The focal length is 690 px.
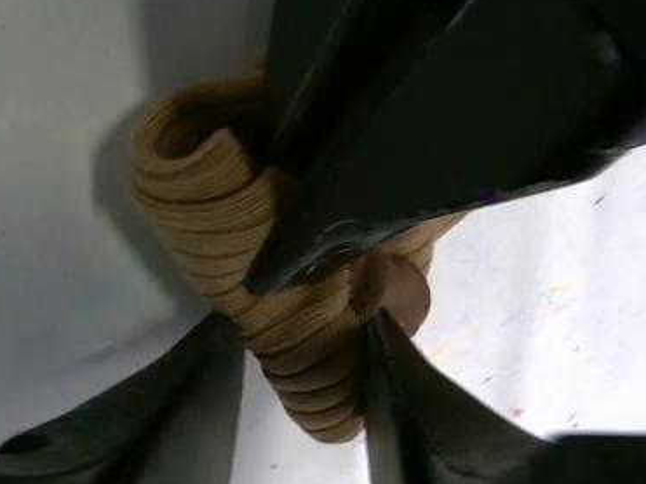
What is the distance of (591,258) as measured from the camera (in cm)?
22.2

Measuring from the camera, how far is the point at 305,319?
0.135m

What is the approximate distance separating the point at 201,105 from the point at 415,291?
0.220 feet

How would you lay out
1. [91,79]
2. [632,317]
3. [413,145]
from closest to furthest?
[413,145] < [91,79] < [632,317]

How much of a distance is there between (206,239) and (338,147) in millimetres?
32

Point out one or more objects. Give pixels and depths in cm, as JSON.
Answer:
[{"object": "tan-brown sock", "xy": [211, 197], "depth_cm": 11.3}]

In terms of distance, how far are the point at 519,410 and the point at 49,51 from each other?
0.191 metres

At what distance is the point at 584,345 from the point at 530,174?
0.191m

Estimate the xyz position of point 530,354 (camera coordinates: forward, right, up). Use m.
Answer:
(0.226, 0.069, -0.037)

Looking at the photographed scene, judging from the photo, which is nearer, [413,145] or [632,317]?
[413,145]

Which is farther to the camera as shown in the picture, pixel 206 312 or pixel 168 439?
pixel 206 312

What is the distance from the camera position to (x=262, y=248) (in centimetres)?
12.0

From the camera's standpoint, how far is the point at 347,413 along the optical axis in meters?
0.146

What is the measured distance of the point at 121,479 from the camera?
0.065 metres

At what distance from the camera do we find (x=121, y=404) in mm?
91

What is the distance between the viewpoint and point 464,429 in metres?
0.082

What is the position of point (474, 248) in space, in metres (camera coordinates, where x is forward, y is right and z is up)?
(0.189, 0.042, -0.002)

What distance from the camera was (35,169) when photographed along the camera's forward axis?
0.119 meters
